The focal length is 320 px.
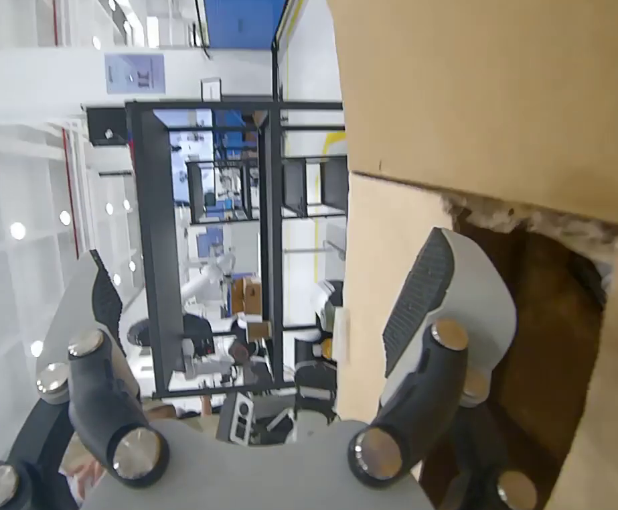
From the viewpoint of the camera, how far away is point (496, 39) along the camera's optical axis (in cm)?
9.4

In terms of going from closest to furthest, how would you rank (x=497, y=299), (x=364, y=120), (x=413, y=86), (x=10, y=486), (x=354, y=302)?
(x=10, y=486)
(x=497, y=299)
(x=413, y=86)
(x=364, y=120)
(x=354, y=302)

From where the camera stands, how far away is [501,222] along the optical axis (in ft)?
0.390

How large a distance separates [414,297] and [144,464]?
8.1cm

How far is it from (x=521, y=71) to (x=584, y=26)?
1.9 cm

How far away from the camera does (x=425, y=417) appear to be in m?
0.075

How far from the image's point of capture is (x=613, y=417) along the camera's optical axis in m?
0.094

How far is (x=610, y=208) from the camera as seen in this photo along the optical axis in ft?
0.262

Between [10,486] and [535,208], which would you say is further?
[535,208]

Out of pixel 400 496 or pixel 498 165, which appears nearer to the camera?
pixel 400 496

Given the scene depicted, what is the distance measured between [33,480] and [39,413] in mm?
14

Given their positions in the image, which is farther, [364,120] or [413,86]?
[364,120]

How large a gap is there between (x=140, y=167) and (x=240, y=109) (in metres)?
0.279

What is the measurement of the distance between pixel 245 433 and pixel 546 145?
453mm

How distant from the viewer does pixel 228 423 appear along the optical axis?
0.425m

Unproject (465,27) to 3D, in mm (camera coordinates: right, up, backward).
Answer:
(54, 76, -104)

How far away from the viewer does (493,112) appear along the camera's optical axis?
0.104 meters

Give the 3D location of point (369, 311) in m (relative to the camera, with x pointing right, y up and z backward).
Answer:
(0.043, -0.045, -0.255)

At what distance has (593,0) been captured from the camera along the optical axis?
0.068 m

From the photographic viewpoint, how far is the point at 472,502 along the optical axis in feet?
0.264

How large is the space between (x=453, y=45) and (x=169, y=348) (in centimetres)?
101.5

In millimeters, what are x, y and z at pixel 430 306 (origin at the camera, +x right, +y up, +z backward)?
(32, -15, -92)

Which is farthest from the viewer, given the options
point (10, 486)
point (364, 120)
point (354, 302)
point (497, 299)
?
point (354, 302)
